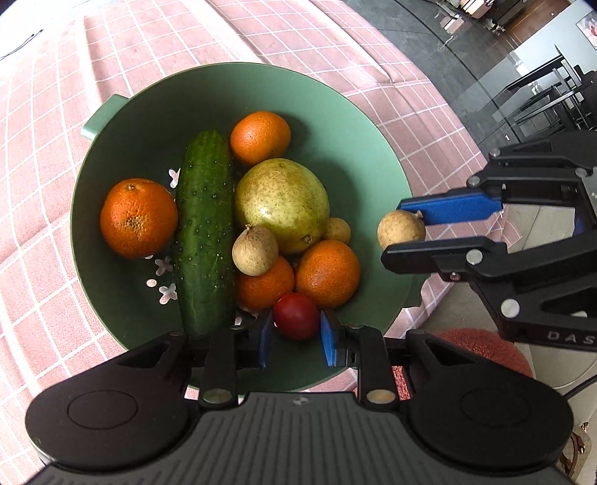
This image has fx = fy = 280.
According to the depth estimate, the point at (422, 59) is 46 in from the camera.
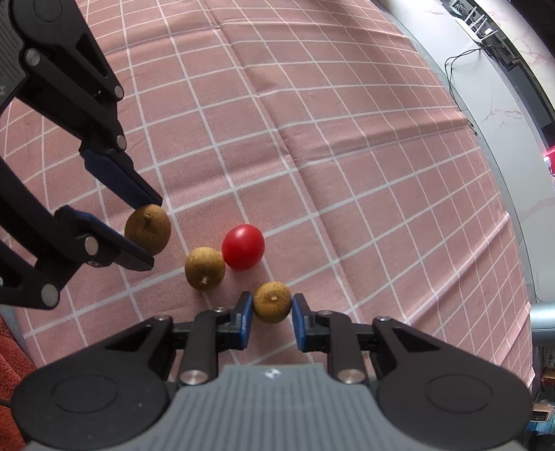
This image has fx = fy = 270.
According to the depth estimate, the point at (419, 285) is 9 in from the camera.
